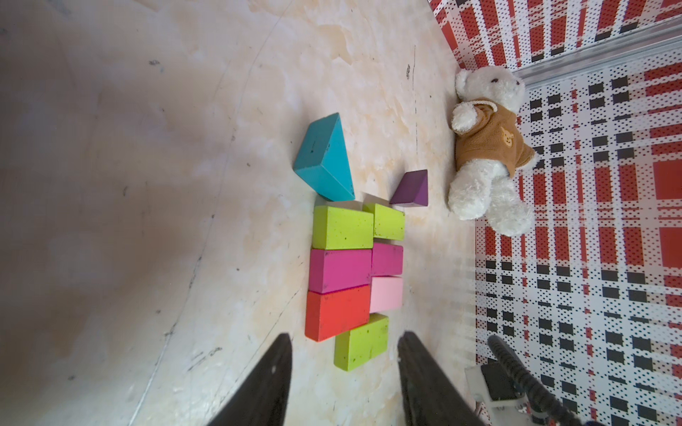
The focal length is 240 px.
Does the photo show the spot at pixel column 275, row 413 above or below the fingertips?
The spot at pixel column 275, row 413 appears below the fingertips in the photo.
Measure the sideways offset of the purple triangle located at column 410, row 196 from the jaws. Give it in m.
0.07m to the right.
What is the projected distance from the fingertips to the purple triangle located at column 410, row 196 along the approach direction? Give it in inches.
I'd say 7in.
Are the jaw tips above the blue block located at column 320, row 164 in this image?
No.
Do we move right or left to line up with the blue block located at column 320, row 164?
Left, judging by the image.
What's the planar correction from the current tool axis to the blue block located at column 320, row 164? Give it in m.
Move 0.01m to the left and 0.04m up.
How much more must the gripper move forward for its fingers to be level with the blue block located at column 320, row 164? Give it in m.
0.08m or so.
